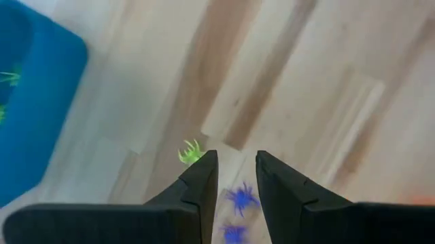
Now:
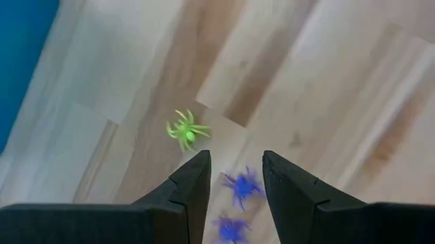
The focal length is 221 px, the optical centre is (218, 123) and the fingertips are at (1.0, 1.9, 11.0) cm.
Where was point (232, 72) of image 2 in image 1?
[228, 109]
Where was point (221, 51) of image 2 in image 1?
[218, 93]
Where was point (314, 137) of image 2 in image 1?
[296, 156]
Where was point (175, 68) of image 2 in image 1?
[182, 107]
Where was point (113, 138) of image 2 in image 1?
[134, 165]
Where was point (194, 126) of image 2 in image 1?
[200, 153]
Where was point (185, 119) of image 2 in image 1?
[192, 147]
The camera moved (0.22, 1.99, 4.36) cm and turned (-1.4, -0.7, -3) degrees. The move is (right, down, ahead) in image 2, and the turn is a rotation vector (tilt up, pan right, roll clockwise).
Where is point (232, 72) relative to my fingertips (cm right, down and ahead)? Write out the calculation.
Same point in image 1: (228, 109)
Lens distortion: small
With the camera's turn undone = (228, 109) rotated by (1.4, 0.7, 3) degrees = (232, 104)
Parallax in y = 104 − 72 = 32 px
Pixels from centre = 104 − 123 = -19 px
Depth = (focal length × move down − pixels from centre × move ahead) / parallax = (221 × 1.99 − (-19) × 4.36) / 32 = (439.79 − (-82.84)) / 32 = 522.63 / 32 = 16.3 cm
Right of the camera = (x − centre x) × depth / focal length = (232 − 218) × 16.3 / 221 = 1.0 cm
Down from the camera = (y − centre y) × depth / focal length = (72 − 123) × 16.3 / 221 = -3.8 cm
Offset = (right, down, depth) − fingertips = (1.0, -3.8, 16.3) − (1.0, 1.9, 11.0) = (0.0, -5.7, 5.3) cm
Would the fingertips close on that exact spot? no
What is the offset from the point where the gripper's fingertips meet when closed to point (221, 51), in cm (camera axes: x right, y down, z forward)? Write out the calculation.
Same point in image 1: (218, 93)
Lens distortion: small
With the camera's turn undone = (218, 93) rotated by (1.4, 0.7, 3) degrees = (222, 88)
Parallax in y = 88 − 51 = 37 px
Pixels from centre = 88 − 123 = -35 px
Depth = (focal length × move down − pixels from centre × move ahead) / parallax = (221 × 1.99 − (-35) × 4.36) / 37 = (439.79 − (-152.6)) / 37 = 592.39 / 37 = 16.0 cm
Right of the camera = (x − centre x) × depth / focal length = (221 − 218) × 16.0 / 221 = 0.2 cm
Down from the camera = (y − centre y) × depth / focal length = (51 − 123) × 16.0 / 221 = -5.2 cm
Offset = (right, down, depth) − fingertips = (0.2, -5.2, 16.0) − (1.0, 1.9, 11.0) = (-0.8, -7.1, 5.0) cm
Would the fingertips close on that exact spot? no
